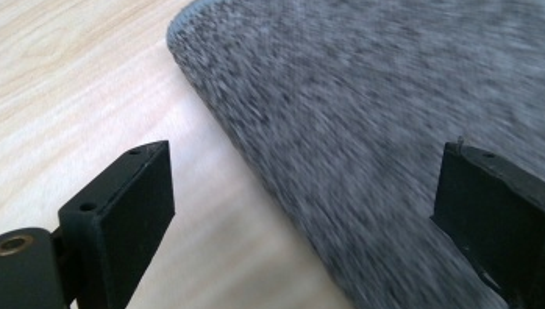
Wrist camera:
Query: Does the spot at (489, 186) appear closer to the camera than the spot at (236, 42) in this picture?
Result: yes
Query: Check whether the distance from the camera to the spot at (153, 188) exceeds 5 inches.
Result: no
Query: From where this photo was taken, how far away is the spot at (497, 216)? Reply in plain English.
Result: I'd say 2.9 inches.
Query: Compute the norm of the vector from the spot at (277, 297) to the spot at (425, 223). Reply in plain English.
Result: Around 2.1 inches.
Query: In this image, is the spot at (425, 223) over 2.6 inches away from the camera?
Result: yes
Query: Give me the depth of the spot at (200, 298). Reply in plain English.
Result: Its depth is about 4.7 inches.
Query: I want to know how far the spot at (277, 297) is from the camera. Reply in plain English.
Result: About 4.6 inches from the camera.
